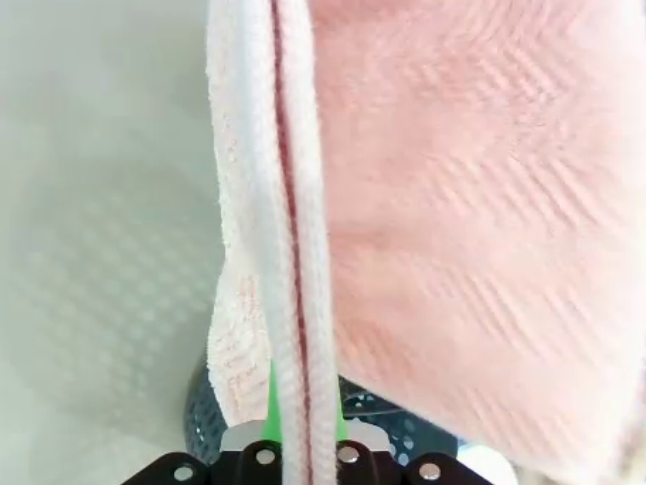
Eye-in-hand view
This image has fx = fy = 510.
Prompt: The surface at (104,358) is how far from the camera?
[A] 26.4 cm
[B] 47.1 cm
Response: [B] 47.1 cm

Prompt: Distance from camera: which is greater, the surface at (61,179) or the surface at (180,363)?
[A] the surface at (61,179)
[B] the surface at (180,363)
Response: [B] the surface at (180,363)

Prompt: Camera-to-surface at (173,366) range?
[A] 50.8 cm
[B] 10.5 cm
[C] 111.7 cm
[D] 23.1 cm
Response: [A] 50.8 cm

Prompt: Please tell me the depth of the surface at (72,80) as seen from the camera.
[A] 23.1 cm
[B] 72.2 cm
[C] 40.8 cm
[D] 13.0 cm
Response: [C] 40.8 cm

